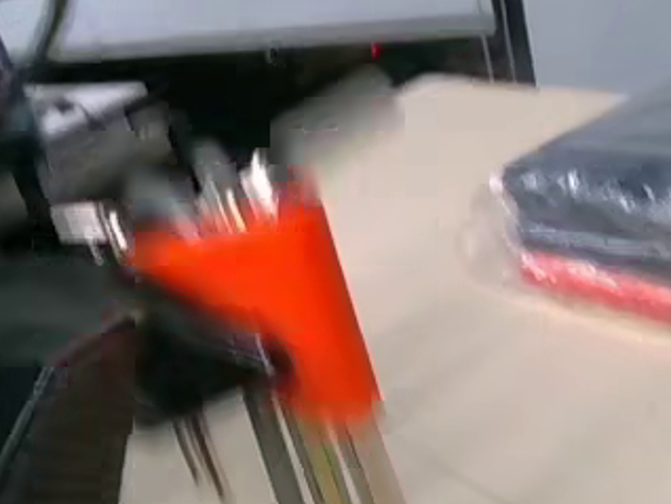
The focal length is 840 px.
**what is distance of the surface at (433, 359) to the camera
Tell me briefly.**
Seen from the camera, the surface at (433, 359) lies at a depth of 41.0 cm.

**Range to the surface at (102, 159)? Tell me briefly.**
The z-distance from the camera to the surface at (102, 159) is 17.5 cm.

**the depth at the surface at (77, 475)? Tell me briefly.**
The surface at (77, 475) lies at roughly 7.7 cm from the camera.

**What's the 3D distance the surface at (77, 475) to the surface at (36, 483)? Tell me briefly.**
The distance of the surface at (77, 475) from the surface at (36, 483) is about 0.9 cm.

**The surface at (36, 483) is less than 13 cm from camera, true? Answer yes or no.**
yes

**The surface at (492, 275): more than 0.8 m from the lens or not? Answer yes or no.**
no

